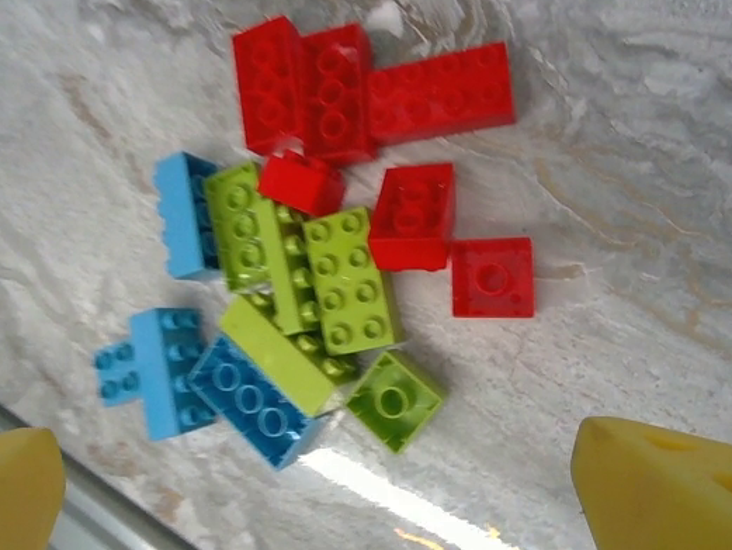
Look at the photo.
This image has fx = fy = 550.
1. The small green brick near x=360, y=318 right of the gripper? (yes/no)
yes
2. How far left/right must the TCP travel to sit in line with the lime green brick near x=295, y=363? Reply in plain English.
The left/right gap between the gripper fingers and the lime green brick near x=295, y=363 measures 0.007 metres left.
3. In the approach direction, what's the distance between the fingertips and the blue brick near x=179, y=176? Reply in plain English.
In the gripper's forward direction, the gap from the tips to the blue brick near x=179, y=176 measures 0.199 metres.
